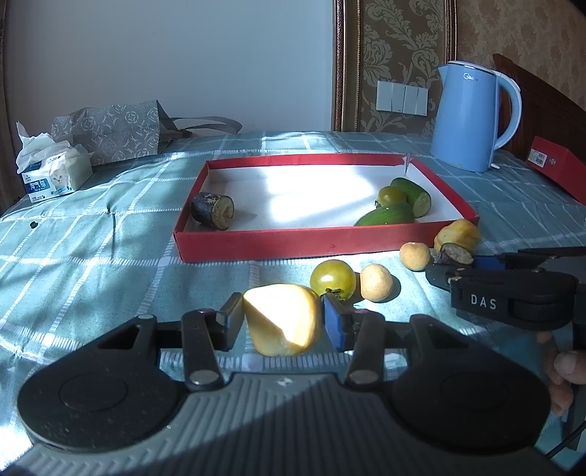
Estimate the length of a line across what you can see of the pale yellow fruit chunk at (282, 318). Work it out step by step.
Real size ≈ 3.7 cm
Edge pixels: (280, 283), (286, 356)
Apparent size = sqrt((286 - 280)^2 + (356 - 283)^2) = 73 px
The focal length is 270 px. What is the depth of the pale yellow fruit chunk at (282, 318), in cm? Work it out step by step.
Distance from the camera = focal length * real size / apparent size = 270 * 3.7 / 73 = 13.7 cm
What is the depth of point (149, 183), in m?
0.399
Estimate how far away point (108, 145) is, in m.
0.470
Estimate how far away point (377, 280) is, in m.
0.192
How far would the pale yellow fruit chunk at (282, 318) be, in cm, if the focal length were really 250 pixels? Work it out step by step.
Distance from the camera = focal length * real size / apparent size = 250 * 3.7 / 73 = 12.7 cm
